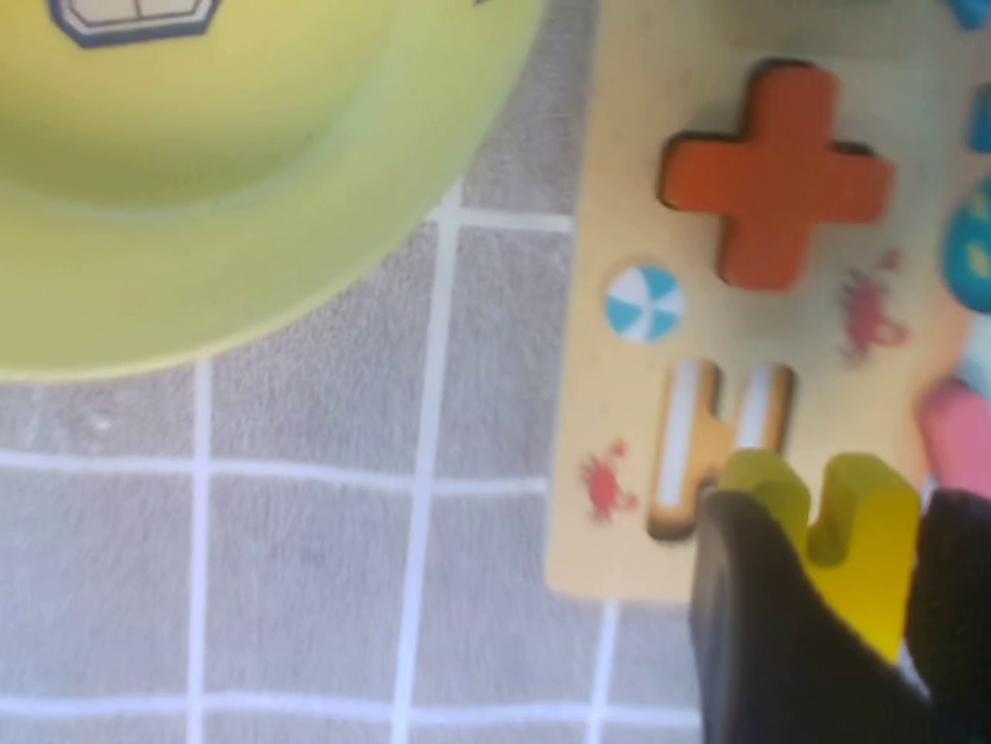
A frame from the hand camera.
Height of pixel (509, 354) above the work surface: 0.0 centimetres.
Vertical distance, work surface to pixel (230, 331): 4.4 centimetres.
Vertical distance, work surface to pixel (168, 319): 3.7 centimetres.
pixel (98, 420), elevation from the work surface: 0.0 centimetres.
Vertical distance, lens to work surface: 15.8 centimetres.
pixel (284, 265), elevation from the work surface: 3.4 centimetres.
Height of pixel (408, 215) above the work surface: 4.4 centimetres.
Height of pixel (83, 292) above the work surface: 2.8 centimetres.
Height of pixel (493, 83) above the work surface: 4.5 centimetres.
